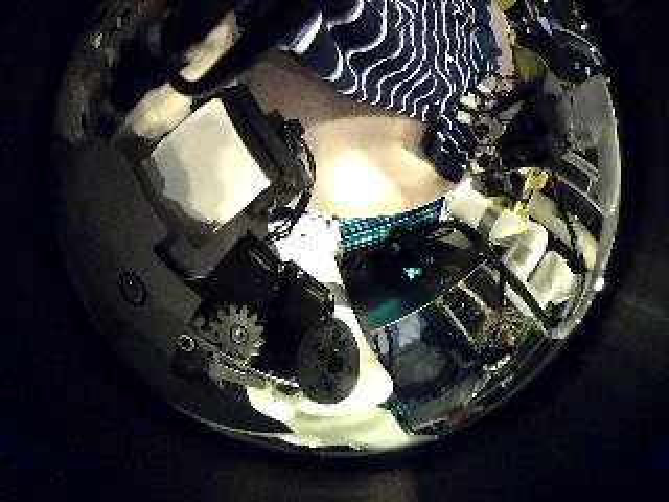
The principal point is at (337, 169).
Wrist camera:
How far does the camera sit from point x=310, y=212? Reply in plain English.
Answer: From where the picture was taken, point x=310, y=212 is about 0.229 m away.
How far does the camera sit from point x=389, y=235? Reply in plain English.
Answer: From where the picture was taken, point x=389, y=235 is about 0.392 m away.
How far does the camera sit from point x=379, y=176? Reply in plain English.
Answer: From where the picture was taken, point x=379, y=176 is about 0.239 m away.
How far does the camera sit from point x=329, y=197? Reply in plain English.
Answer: From where the picture was taken, point x=329, y=197 is about 0.228 m away.
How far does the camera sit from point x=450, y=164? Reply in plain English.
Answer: From where the picture was taken, point x=450, y=164 is about 0.253 m away.
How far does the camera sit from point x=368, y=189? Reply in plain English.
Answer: From where the picture was taken, point x=368, y=189 is about 0.242 m away.
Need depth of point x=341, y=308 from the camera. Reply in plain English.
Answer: Point x=341, y=308 sits 0.176 m from the camera.
